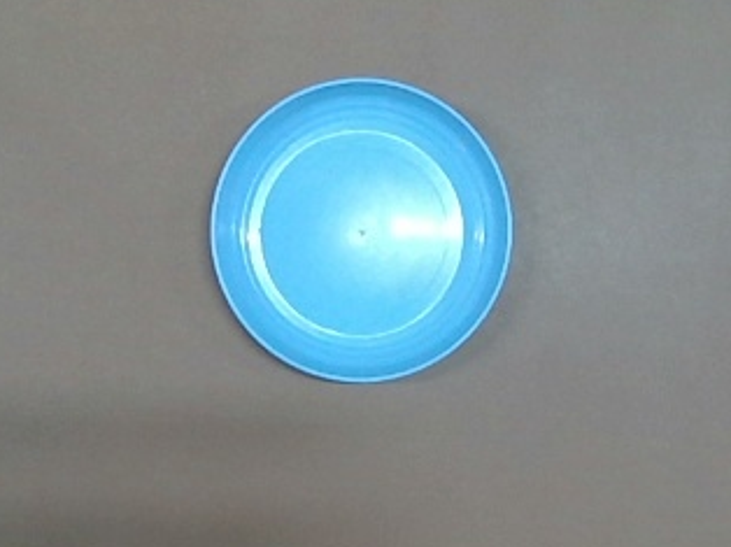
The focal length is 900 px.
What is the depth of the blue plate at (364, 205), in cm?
59.1
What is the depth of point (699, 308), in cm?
60.9
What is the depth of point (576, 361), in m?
0.615
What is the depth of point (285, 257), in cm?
61.0
